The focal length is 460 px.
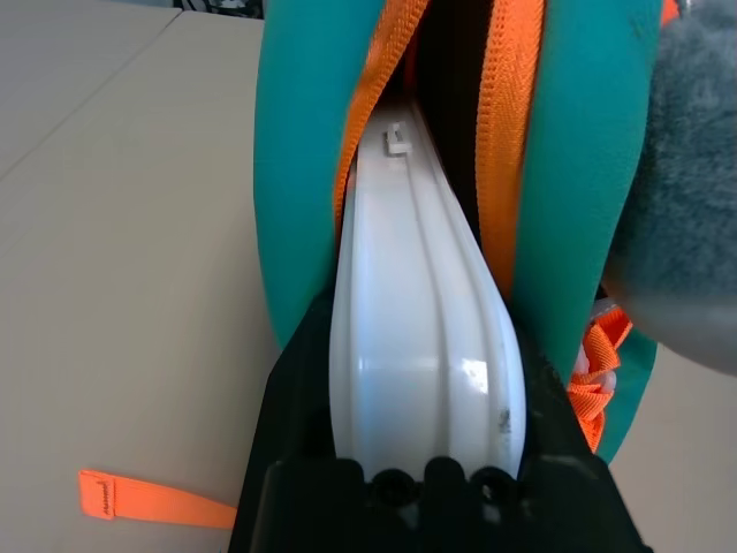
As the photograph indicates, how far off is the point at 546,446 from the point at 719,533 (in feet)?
0.87

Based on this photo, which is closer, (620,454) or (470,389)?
(470,389)

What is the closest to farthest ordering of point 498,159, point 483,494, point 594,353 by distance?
point 483,494 < point 498,159 < point 594,353

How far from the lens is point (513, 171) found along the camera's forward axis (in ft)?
0.31

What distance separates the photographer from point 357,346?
7.5cm

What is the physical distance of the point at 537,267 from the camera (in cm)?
9.6

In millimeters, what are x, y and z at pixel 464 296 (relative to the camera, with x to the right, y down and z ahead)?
(16, 3, 80)

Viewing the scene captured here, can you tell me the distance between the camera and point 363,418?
0.07 m

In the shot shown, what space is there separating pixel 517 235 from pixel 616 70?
3.5 centimetres

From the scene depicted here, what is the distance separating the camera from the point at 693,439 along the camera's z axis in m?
0.28

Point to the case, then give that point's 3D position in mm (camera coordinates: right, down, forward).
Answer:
[426, 347], at (9, 11, 74)

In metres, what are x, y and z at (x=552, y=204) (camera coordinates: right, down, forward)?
(0.037, -0.015, 0.091)

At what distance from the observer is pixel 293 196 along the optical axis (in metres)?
0.10

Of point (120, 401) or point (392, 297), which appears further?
point (120, 401)

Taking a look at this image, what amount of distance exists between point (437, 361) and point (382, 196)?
0.139ft

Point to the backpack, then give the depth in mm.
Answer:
(312,173), 101 mm

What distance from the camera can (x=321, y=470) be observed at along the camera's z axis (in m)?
0.07

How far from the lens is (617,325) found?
20.5 cm

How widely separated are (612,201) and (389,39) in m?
0.06
